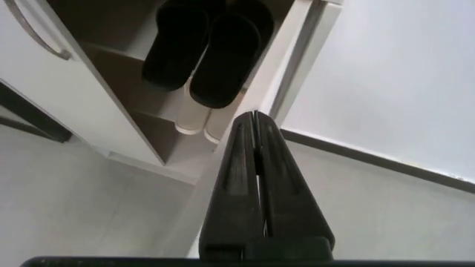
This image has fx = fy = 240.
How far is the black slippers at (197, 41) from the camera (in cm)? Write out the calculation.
Actual size ≈ 18.8 cm
Opposite edges: (158, 27), (256, 62)
Apparent size = √((256 - 158)² + (62 - 27)²) = 104 px
Depth = focal length × actual size / apparent size = 240 × 18.8 / 104 = 43.4 cm
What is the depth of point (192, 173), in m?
0.821
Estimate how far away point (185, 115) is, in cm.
63.2
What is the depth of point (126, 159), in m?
0.952
